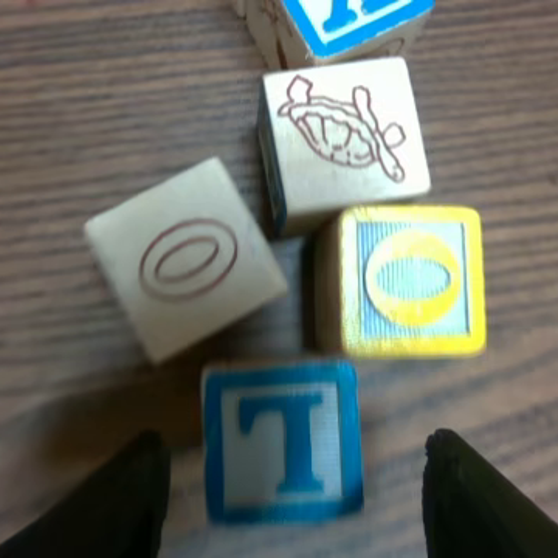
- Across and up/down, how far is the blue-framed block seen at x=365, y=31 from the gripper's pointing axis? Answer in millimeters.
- right by 16 mm / up by 73 mm
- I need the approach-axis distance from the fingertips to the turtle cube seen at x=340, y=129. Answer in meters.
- approximately 0.032 m
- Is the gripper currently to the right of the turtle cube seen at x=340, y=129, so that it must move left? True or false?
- false
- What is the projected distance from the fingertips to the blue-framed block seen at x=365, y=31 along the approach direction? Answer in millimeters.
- approximately 44 mm
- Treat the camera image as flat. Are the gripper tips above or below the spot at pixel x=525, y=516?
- above
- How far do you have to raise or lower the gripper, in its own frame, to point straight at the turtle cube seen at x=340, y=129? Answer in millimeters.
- up by 55 mm
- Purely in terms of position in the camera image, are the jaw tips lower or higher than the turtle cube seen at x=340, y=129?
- lower
